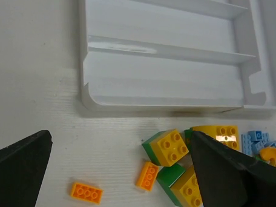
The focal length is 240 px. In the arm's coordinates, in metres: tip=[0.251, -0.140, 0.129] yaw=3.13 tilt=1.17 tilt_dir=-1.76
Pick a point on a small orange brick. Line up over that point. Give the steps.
Small orange brick: pixel (147, 175)
Where the gripper would land: (83, 150)
Error right in the picture ≈ 0.075 m
Error up in the picture ≈ -0.027 m
Picture right, in the arm's axes = (cos(yaw), sin(yaw)) = (cos(3.13), sin(3.13)) = (-1.000, 0.012)
Picture up, in the arm's axes = (-sin(yaw), cos(yaw)) = (-0.012, -1.000)
Move = error right × picture right + error up × picture up = 0.075 × (-1.000, 0.012) + (-0.027) × (-0.012, -1.000) = (-0.075, 0.028) m
Goal = tip + move = (0.251, -0.140) + (-0.075, 0.028) = (0.176, -0.112) m
Length of the move = √((-0.075)² + 0.028²) = 0.080 m
Lined up already (within 0.02 m)? 0.080 ≥ 0.02, so no
